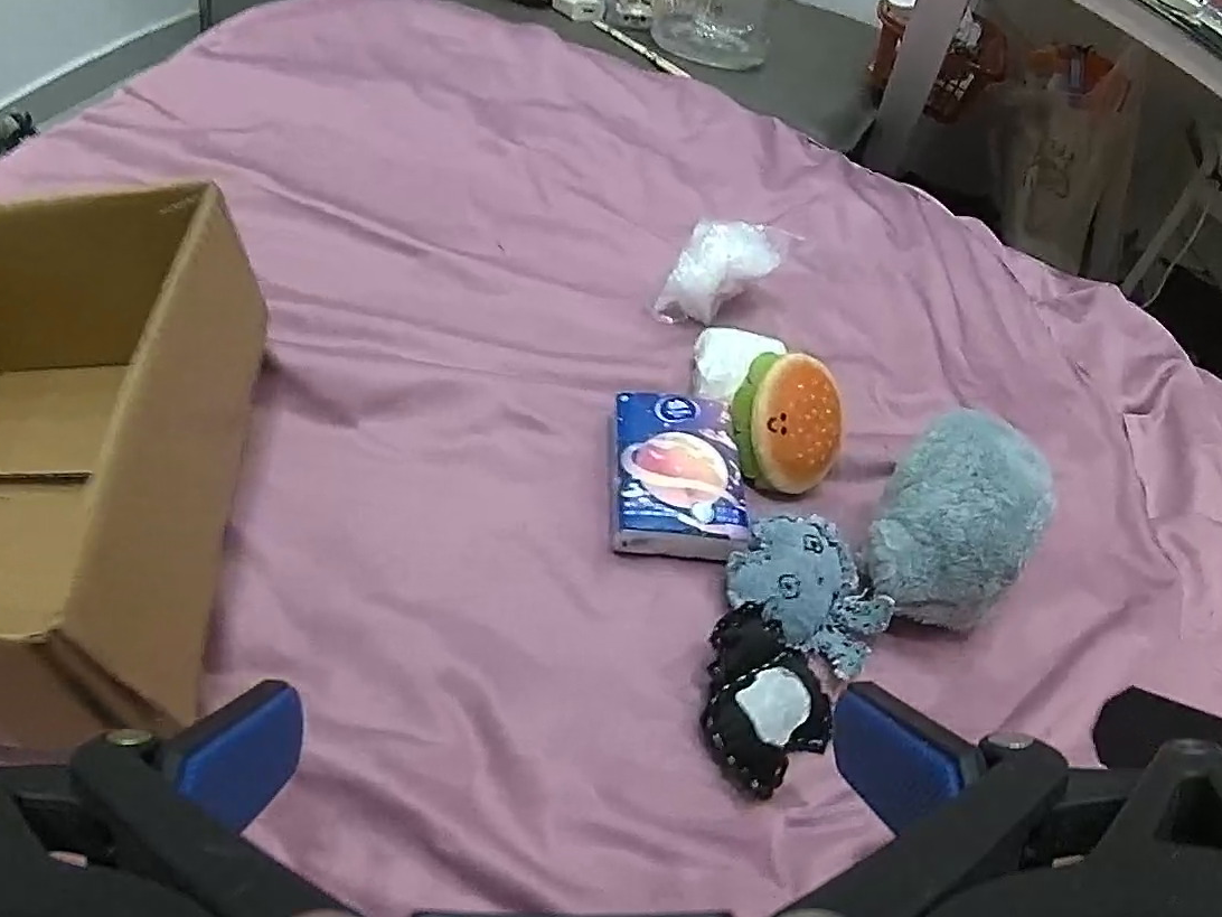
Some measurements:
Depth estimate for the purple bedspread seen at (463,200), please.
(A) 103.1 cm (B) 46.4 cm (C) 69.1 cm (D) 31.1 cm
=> B
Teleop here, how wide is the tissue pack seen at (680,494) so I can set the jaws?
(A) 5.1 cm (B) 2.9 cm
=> A
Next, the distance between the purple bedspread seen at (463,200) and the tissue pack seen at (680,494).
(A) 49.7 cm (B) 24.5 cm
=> B
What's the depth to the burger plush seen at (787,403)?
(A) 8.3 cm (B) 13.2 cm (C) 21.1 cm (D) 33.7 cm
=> D
